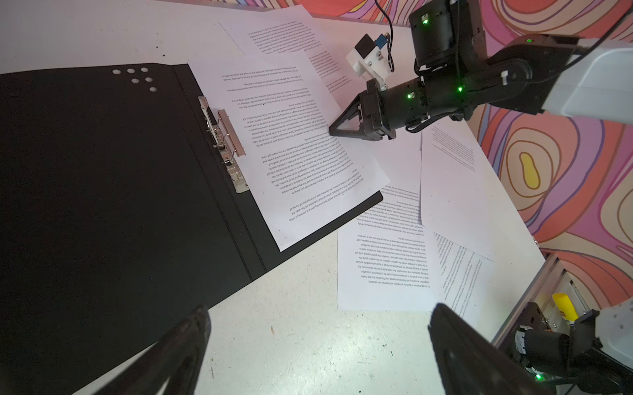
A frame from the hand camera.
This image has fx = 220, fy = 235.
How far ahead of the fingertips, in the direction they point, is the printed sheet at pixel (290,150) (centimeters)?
Around 28.2 cm forward.
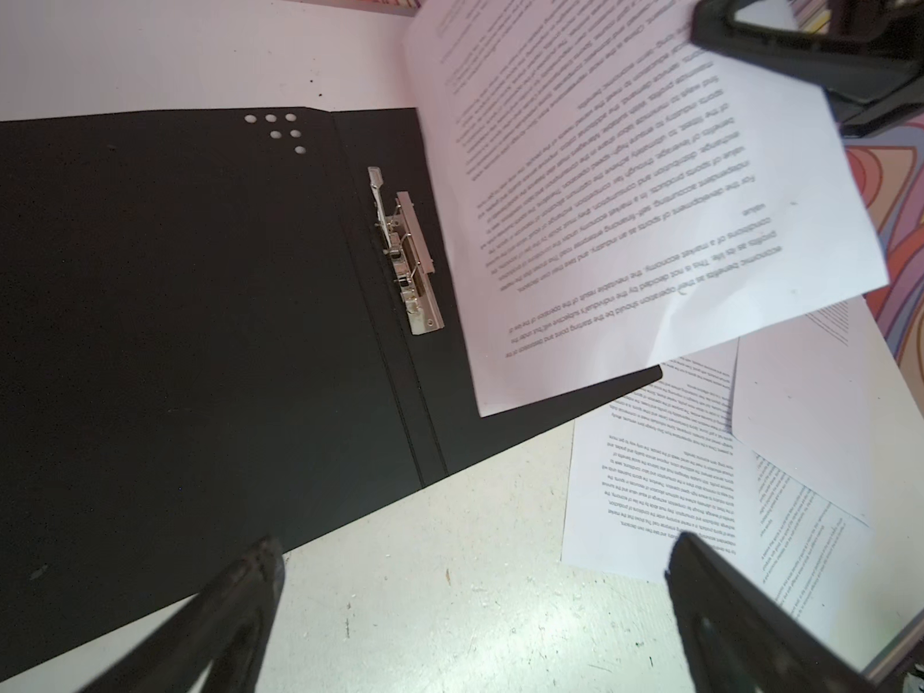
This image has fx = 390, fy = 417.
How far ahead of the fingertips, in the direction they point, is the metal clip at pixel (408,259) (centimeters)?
Around 25.4 cm forward.
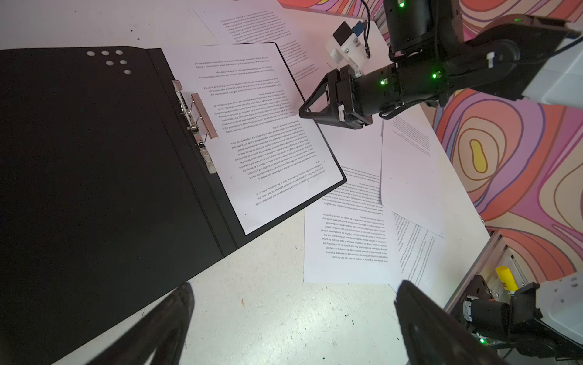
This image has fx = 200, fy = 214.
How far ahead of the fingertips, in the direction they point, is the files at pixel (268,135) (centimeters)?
Around 28.3 cm forward.
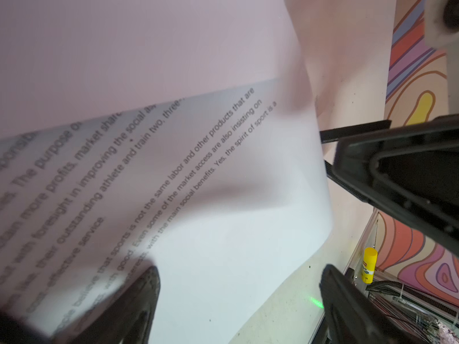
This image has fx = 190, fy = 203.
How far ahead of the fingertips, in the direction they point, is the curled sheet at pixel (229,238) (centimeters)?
Around 2.8 cm forward.
